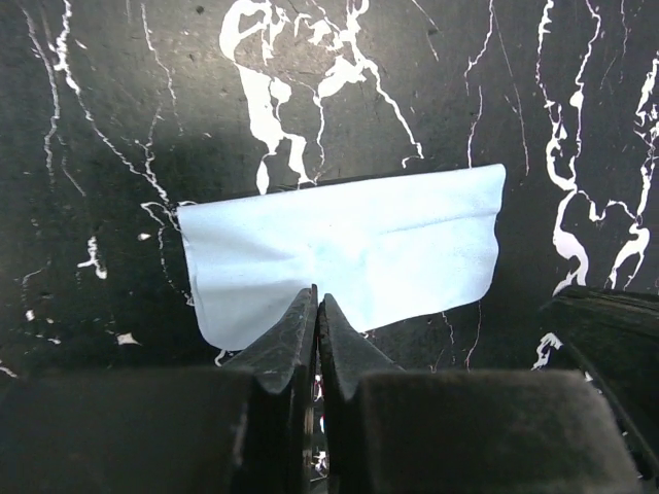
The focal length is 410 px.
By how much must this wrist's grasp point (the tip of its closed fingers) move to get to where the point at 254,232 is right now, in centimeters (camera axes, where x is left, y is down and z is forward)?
(2.4, -2.6, 0.6)

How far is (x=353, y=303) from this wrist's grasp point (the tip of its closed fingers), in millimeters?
33

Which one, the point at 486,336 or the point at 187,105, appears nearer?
the point at 187,105

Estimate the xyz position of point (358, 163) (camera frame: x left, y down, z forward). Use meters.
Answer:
(-0.015, -0.035, 0.163)

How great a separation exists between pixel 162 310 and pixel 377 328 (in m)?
0.094

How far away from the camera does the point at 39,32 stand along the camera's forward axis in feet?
0.407

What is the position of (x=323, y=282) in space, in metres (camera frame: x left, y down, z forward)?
(-0.001, 0.014, 0.170)

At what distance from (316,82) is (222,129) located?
0.039 meters

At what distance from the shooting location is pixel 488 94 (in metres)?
0.169

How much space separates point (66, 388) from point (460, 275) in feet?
0.590

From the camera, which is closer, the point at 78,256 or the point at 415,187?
the point at 78,256

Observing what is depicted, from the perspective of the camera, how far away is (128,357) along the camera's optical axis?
161 mm

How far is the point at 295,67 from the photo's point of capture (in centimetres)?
14.6

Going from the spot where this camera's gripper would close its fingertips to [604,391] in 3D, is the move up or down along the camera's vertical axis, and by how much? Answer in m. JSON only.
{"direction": "down", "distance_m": 0.030}

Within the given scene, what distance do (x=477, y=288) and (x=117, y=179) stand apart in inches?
6.41

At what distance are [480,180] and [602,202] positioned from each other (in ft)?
0.252

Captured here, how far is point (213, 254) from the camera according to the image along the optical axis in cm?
15.6

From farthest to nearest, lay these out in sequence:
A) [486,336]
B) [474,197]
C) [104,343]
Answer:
1. [486,336]
2. [474,197]
3. [104,343]

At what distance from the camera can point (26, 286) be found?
14.4cm

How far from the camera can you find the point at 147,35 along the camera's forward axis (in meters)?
0.132

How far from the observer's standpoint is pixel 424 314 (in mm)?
193

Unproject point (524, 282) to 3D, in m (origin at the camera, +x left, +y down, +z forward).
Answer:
(-0.103, 0.017, 0.203)

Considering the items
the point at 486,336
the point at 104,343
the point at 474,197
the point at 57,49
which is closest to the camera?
the point at 57,49

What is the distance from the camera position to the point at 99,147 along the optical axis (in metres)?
0.137

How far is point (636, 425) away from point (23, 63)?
0.230m

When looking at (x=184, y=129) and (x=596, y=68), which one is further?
(x=596, y=68)

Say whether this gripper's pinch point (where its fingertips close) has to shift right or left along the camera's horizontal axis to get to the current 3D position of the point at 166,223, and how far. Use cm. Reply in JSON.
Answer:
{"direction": "left", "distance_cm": 5.6}
